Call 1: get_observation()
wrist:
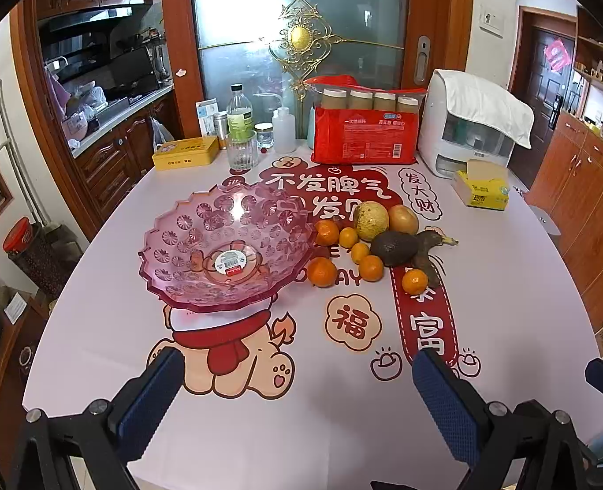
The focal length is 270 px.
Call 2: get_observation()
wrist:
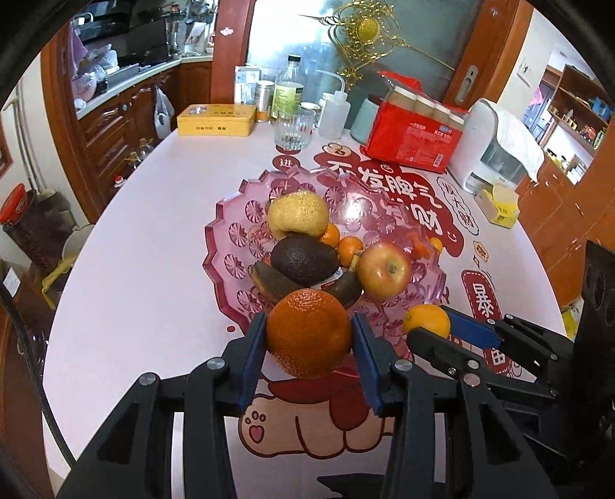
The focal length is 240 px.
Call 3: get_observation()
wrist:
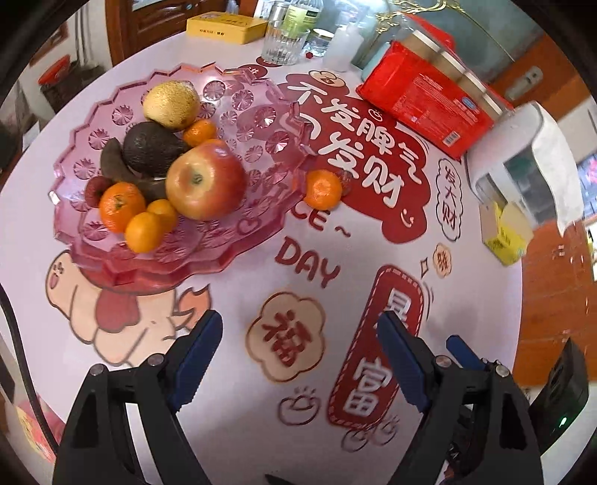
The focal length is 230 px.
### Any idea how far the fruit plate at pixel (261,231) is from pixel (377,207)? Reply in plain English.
~19.8 cm

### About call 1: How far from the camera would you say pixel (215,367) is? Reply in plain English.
About 32.0 cm from the camera.

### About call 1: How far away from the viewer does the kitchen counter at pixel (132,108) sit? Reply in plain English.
I'd estimate 142.6 cm.

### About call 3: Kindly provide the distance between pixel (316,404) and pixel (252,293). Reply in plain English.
~14.0 cm

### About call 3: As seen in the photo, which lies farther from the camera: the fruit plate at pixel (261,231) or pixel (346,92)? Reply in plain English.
That would be pixel (346,92).

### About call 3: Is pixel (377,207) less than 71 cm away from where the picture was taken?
Yes

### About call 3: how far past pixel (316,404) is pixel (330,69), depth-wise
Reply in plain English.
18.3 cm, approximately.

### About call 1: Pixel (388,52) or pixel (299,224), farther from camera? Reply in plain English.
Pixel (388,52) is farther.

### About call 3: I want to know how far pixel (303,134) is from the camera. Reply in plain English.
Its depth is about 20.8 cm.

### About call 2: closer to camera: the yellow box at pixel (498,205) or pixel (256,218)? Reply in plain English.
Closer: pixel (256,218)

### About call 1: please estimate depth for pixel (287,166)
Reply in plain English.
Roughly 68.8 cm from the viewpoint.

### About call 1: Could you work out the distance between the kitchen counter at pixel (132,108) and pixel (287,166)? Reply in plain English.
~152.7 cm

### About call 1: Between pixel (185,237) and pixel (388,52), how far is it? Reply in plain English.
74.6 cm or so.

